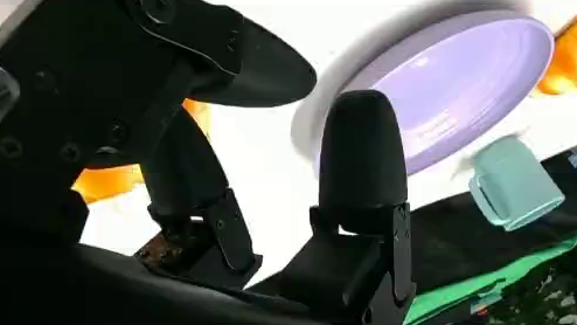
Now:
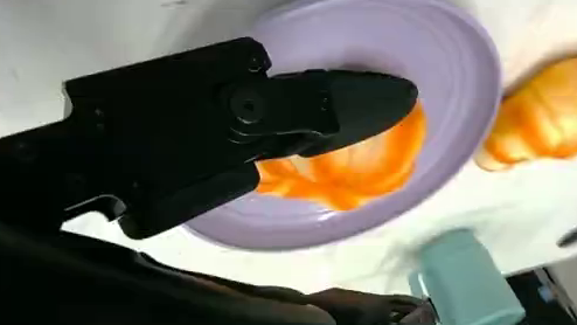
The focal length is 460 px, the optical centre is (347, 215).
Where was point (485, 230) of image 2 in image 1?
[527, 133]
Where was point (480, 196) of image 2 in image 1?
[525, 110]
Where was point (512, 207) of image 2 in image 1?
[551, 111]
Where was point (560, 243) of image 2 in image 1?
out of view
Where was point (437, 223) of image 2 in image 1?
[489, 136]
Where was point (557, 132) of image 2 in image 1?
out of view
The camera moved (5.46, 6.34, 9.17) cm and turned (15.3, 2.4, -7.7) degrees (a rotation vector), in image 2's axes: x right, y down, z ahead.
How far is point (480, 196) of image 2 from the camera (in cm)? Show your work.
In image 1: (525, 110)
Lens distortion: small
Corrected for the turn = (525, 110) rotated by (-15.3, -2.4, 7.7) degrees = (504, 257)
Shift in y = 257 - 196 = 61 px
Pixels from centre = 257 - 215 = 42 px
Depth = (focal length · move down - pixels from centre · move ahead) / shift = (460 · 6.34 - 42 · 9.17) / 61 = (2916.4 - 385.14) / 61 = 2531.26 / 61 = 41.5 cm
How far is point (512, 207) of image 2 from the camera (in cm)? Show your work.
In image 1: (551, 111)
Lens distortion: small
Corrected for the turn = (551, 111) rotated by (-15.3, -2.4, 7.7) degrees = (529, 262)
Shift in y = 262 - 207 = 55 px
Pixels from centre = 262 - 215 = 47 px
Depth = (focal length · move down - pixels from centre · move ahead) / shift = (460 · 6.34 - 47 · 9.17) / 55 = (2916.4 - 430.99) / 55 = 2485.41 / 55 = 45.2 cm
